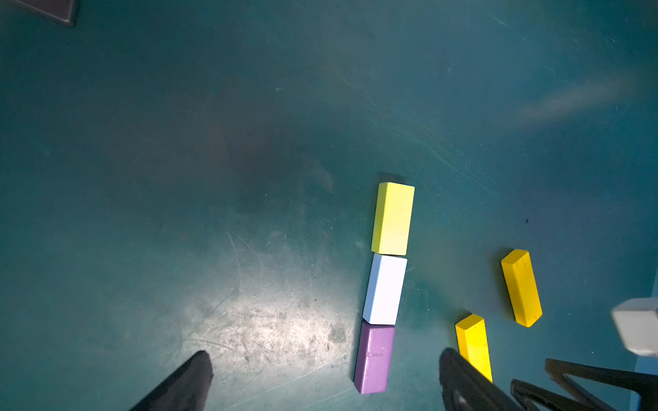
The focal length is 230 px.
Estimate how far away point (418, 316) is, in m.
0.242
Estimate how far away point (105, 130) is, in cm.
14.3
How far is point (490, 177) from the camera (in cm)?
25.4
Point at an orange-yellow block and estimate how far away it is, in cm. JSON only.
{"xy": [517, 266], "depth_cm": 26.4}
